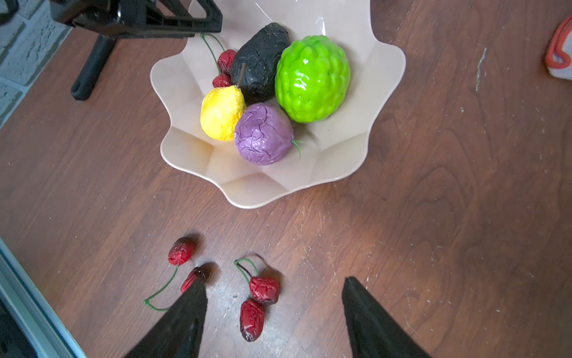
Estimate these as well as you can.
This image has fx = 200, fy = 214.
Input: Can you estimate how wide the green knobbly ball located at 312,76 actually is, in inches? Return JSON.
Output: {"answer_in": 2.8}
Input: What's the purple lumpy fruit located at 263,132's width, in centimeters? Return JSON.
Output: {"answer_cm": 5.6}
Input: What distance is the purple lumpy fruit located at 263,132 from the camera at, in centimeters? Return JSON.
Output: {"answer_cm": 18.6}
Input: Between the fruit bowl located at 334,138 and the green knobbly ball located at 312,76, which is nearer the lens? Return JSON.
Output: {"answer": "green knobbly ball"}
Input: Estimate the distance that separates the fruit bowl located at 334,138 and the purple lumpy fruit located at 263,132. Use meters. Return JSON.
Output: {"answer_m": 0.076}
